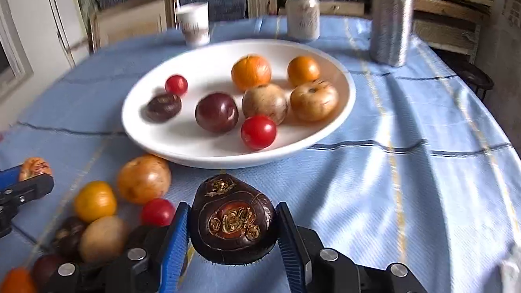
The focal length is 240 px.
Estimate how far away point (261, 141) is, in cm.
19.8
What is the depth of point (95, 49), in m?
1.35
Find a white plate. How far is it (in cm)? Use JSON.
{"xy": [178, 139], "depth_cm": 23.9}
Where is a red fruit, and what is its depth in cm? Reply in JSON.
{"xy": [176, 85], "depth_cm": 28.9}
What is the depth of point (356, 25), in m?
0.46
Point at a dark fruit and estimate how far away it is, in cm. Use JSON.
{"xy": [216, 110], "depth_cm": 21.6}
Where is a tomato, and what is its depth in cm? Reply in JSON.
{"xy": [257, 130], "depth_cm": 19.7}
